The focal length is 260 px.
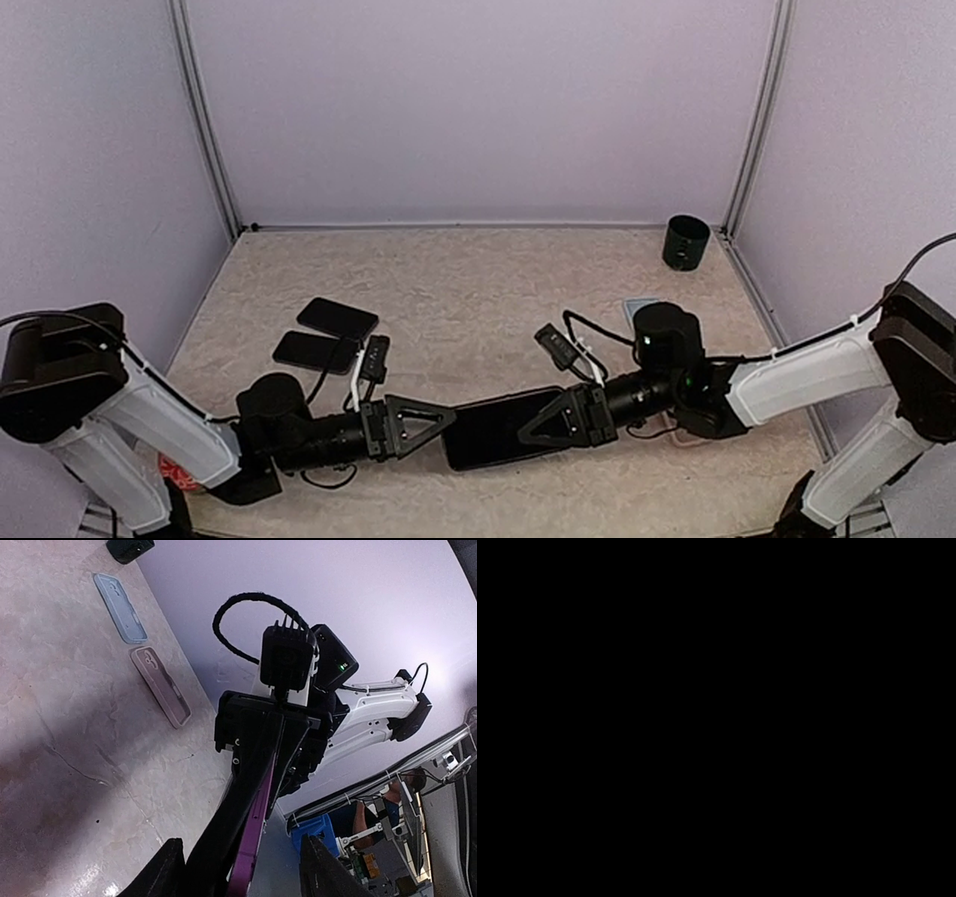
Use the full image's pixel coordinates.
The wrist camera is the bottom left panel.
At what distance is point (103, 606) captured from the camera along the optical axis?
1.195 ft

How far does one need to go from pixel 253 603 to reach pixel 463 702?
2.393ft

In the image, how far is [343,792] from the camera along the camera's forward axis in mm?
748

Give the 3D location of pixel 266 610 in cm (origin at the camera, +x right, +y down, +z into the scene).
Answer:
(7.3, -29.3, 66.6)

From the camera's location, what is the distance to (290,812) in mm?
789

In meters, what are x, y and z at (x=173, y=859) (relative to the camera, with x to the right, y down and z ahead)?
(-0.022, 0.046, 0.076)

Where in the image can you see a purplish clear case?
(160, 685)

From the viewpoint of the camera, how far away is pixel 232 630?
0.69m

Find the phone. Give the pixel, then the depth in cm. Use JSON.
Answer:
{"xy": [253, 823], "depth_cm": 9.8}

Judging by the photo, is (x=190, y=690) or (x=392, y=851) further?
(x=392, y=851)

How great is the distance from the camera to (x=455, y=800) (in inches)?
128.76

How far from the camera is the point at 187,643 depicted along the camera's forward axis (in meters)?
0.72

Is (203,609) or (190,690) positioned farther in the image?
(203,609)

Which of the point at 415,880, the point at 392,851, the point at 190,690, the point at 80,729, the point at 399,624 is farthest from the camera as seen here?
the point at 392,851

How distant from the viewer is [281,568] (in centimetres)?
63.3

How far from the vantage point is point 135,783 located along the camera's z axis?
27.7 centimetres

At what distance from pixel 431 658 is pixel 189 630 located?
0.72 meters

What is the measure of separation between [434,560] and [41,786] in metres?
1.00

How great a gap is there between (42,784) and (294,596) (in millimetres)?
687

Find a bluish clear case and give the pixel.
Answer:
(120, 606)
